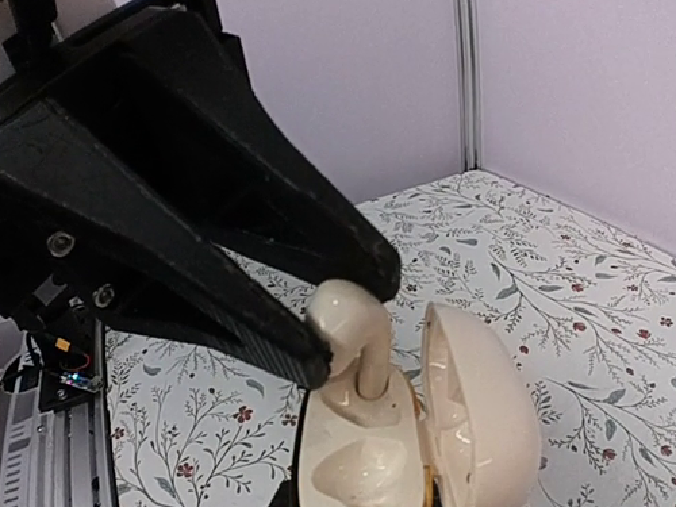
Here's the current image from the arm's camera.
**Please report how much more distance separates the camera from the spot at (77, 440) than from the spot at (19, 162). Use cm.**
30.8cm.

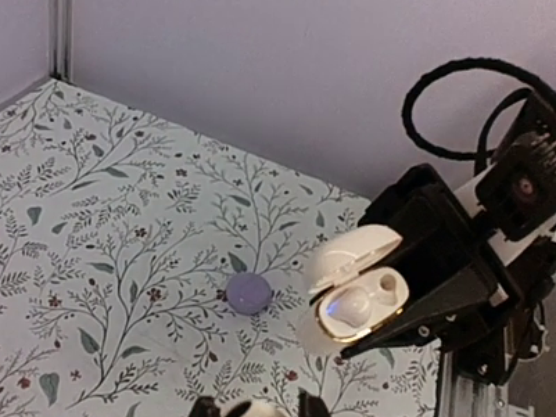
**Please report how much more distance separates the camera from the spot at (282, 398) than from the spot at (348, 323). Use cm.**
25.1cm.

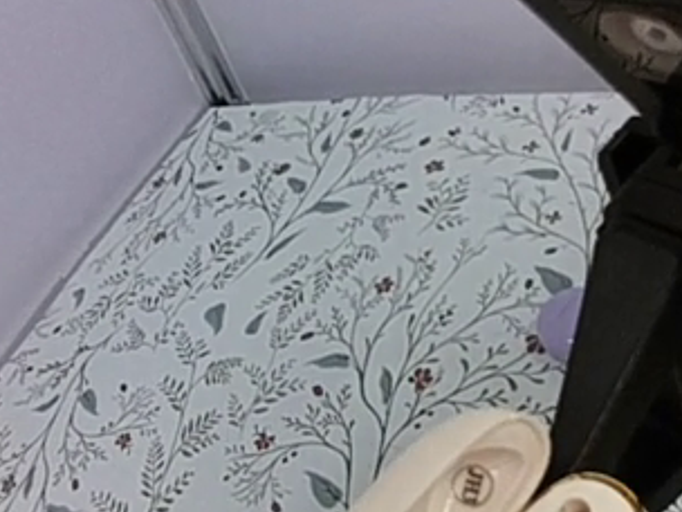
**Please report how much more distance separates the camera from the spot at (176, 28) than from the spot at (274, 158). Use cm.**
11.5cm.

